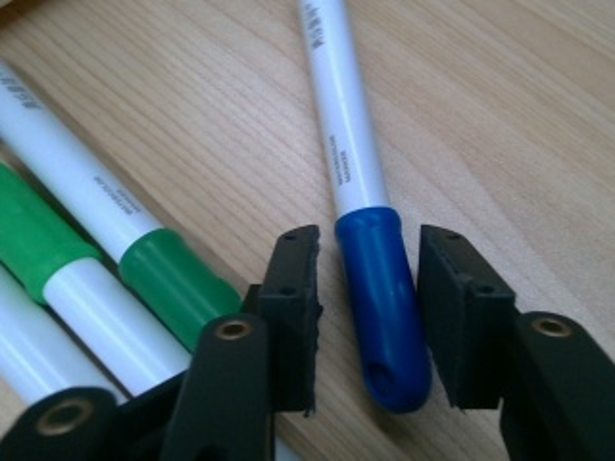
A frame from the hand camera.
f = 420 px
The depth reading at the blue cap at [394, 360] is 80 millimeters.
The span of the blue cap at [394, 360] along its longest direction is 41 millimeters.
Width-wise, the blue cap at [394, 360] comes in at 13 millimeters.
